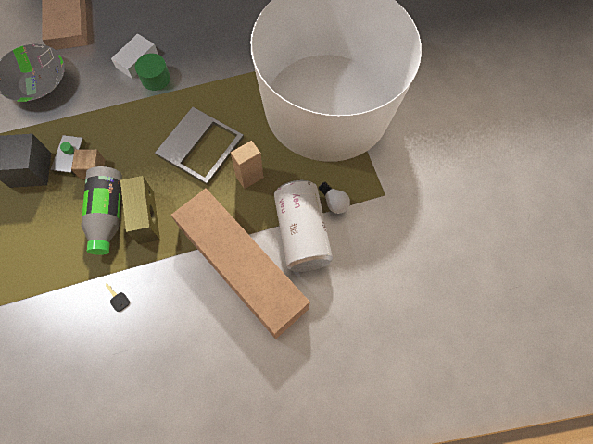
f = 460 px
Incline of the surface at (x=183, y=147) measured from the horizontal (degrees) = 1
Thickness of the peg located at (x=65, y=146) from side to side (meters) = 0.017
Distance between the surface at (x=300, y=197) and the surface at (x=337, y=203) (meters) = 0.066
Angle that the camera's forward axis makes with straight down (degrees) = 21
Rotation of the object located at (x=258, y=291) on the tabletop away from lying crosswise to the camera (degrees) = 48
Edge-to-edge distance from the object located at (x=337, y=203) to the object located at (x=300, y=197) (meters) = 0.008
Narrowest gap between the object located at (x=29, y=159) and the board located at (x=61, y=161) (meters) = 0.009
